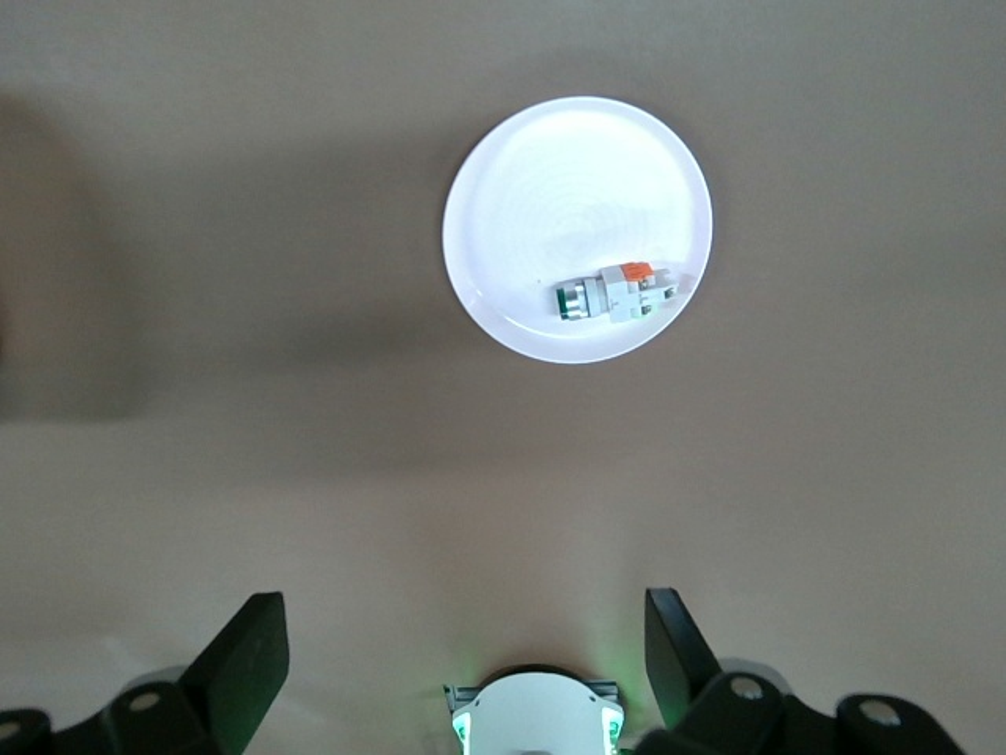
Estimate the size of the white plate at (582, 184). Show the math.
Real size ≈ 18.5 cm
Opposite edges: (444, 230), (711, 230)
Apparent size = 711 − 444 = 267 px
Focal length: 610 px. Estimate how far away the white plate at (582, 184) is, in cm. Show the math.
Distance from the camera = focal length × real size ÷ apparent size = 610 × 18.5 ÷ 267 = 42.3 cm
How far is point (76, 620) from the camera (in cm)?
63.1
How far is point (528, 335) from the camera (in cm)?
46.1
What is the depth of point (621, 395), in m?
0.495
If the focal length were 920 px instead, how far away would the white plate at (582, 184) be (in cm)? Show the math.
Distance from the camera = focal length × real size ÷ apparent size = 920 × 18.5 ÷ 267 = 63.7 cm
